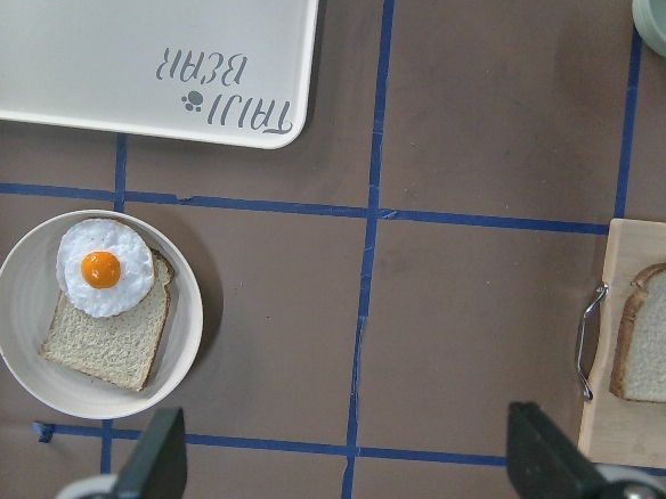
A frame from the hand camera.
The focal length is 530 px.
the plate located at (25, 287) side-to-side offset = 11.0 inches to the left
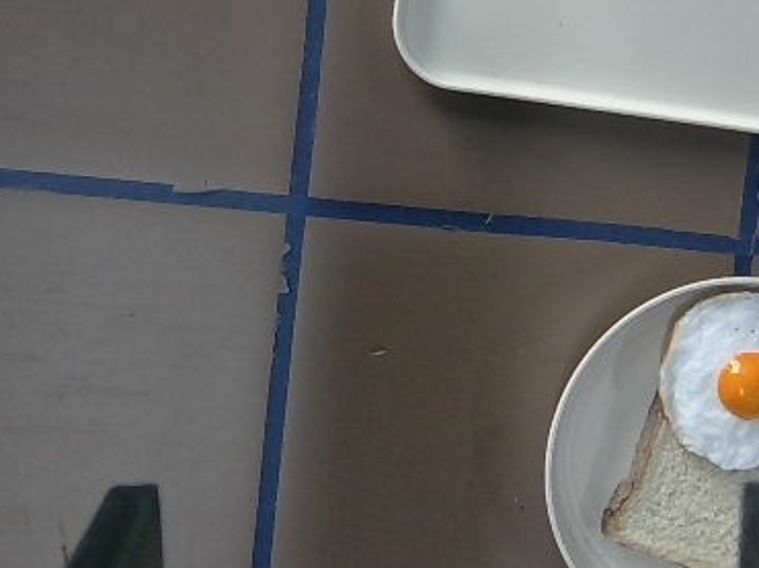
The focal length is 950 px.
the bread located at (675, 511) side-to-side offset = 5.7 inches to the right
